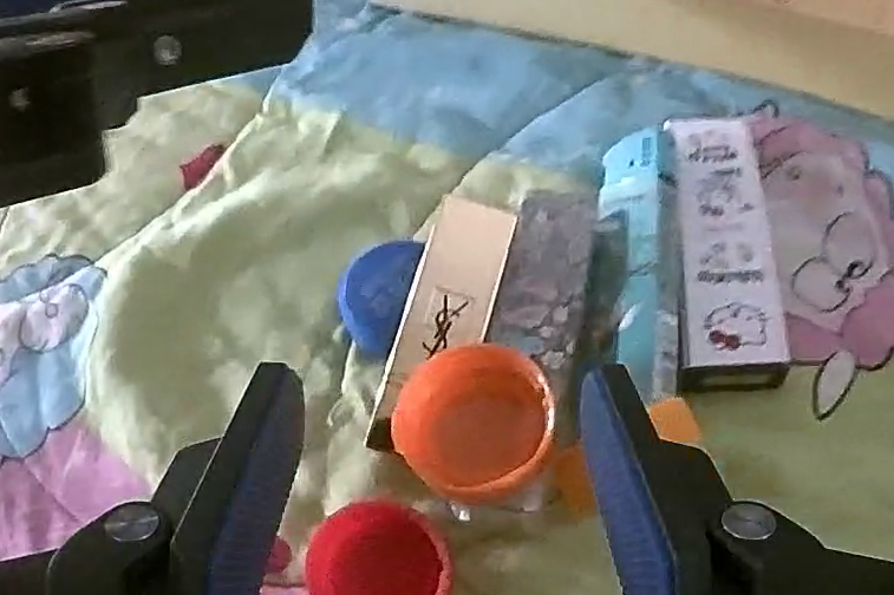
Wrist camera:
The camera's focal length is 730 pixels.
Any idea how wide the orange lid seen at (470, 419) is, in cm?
3.2 centimetres
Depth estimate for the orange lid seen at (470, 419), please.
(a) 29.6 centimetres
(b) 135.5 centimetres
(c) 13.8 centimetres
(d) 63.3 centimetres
c
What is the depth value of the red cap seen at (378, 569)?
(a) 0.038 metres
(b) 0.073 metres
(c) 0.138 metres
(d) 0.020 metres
c
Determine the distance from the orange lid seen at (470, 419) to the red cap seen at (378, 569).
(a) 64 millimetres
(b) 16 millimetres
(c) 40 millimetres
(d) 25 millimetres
c
